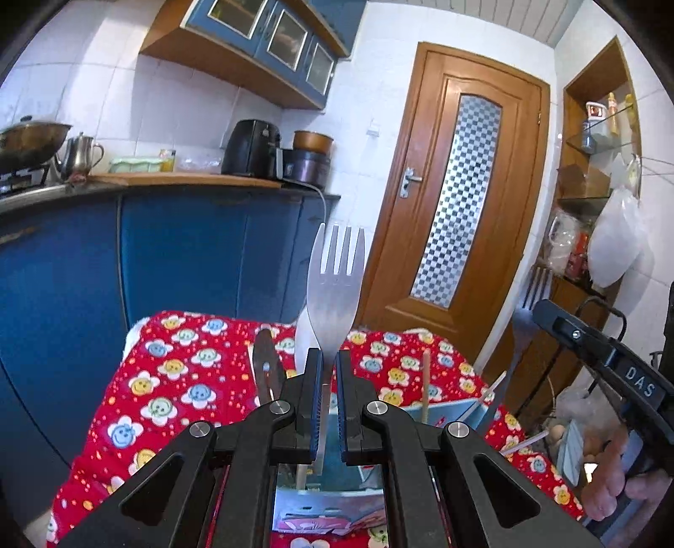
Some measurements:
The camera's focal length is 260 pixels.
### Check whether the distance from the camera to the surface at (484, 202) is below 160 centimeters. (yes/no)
Yes

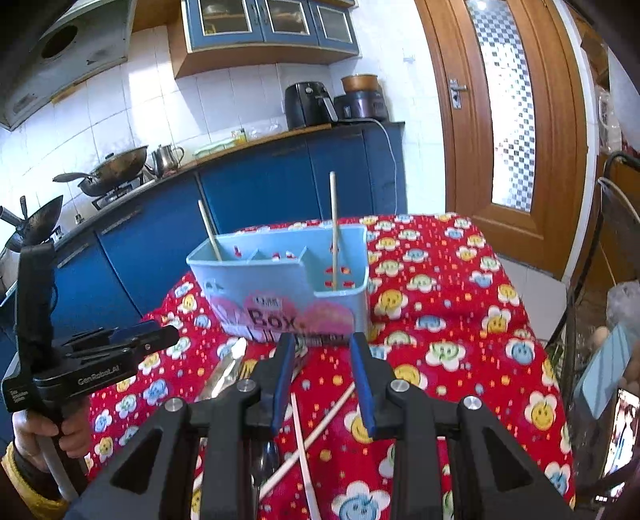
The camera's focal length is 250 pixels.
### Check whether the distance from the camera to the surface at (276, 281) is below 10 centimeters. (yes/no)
No

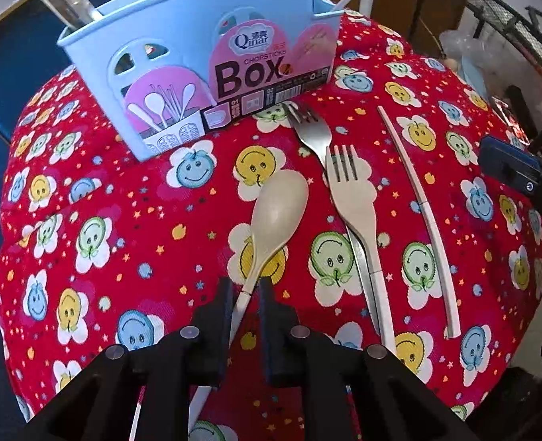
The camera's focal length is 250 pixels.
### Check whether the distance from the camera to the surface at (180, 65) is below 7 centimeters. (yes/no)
No

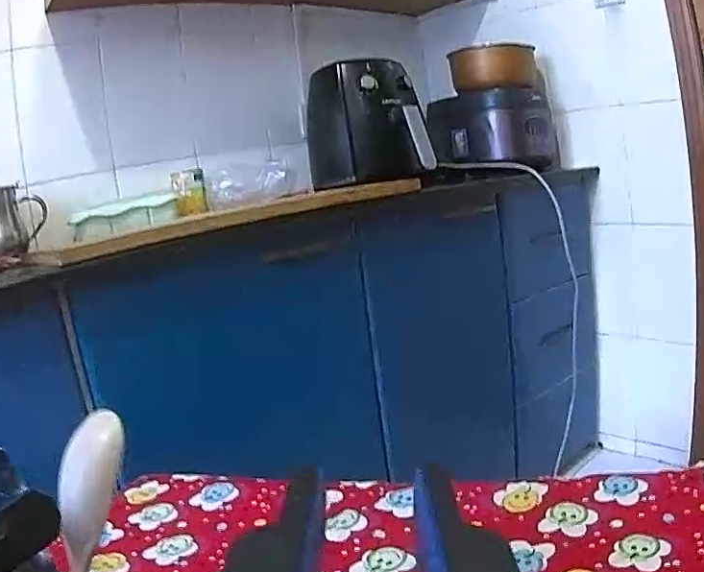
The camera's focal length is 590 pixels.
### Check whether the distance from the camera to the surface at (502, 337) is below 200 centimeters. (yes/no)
Yes

